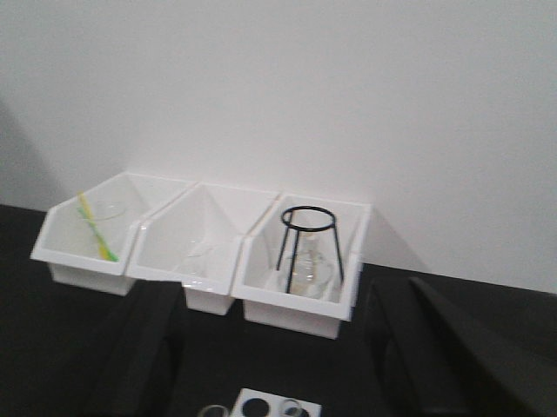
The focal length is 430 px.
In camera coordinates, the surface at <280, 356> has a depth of 54.8cm.
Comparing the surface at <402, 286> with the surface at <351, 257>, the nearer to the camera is the surface at <402, 286>.
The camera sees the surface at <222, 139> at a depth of 75.5cm.
